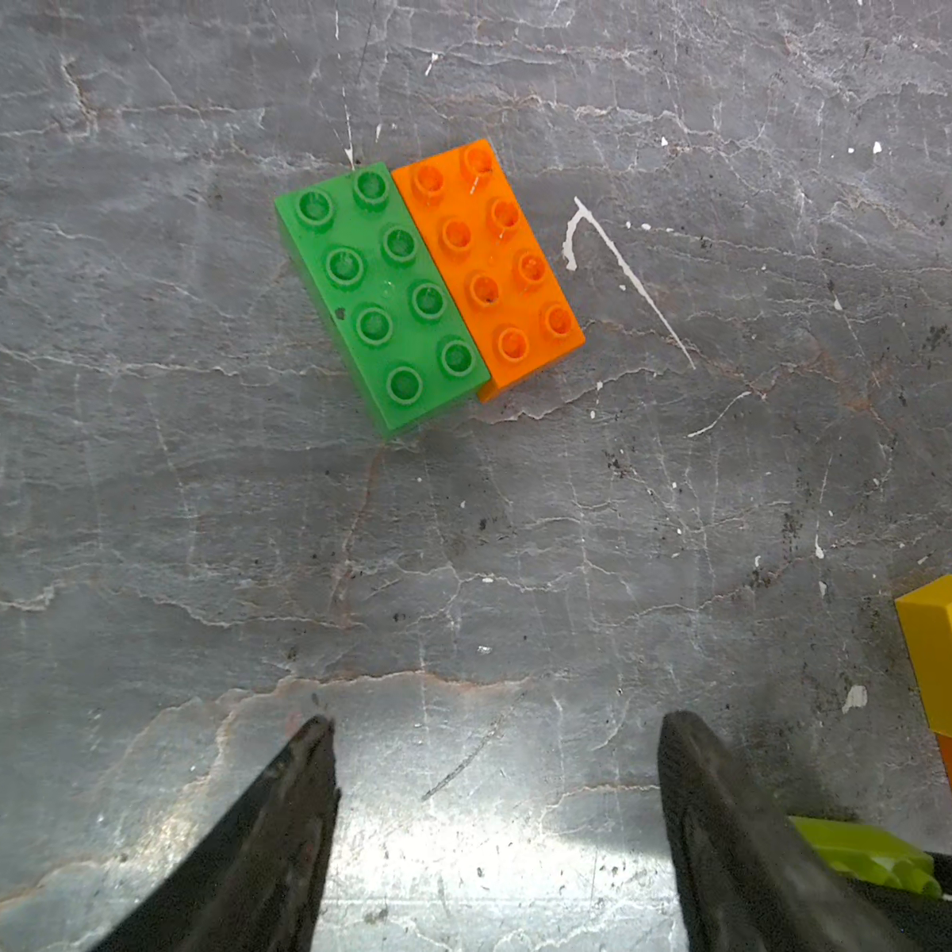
The left/right displacement of the orange brick at [493, 264] relative to the tool tip is 3 mm to the left.
The side-to-side move that centers the gripper on the green brick at [381, 297] is 32 mm to the left.
Aligning the fingers with the orange brick at [493, 264], as seen in the wrist camera, takes a vertical move of 65 mm up.
The forward offset of the green brick at [381, 297] from the gripper's fingertips along the gripper's axis is 81 mm.
In the wrist view, the vertical jog that puts the tool tip in line with the green brick at [381, 297] is 59 mm up.
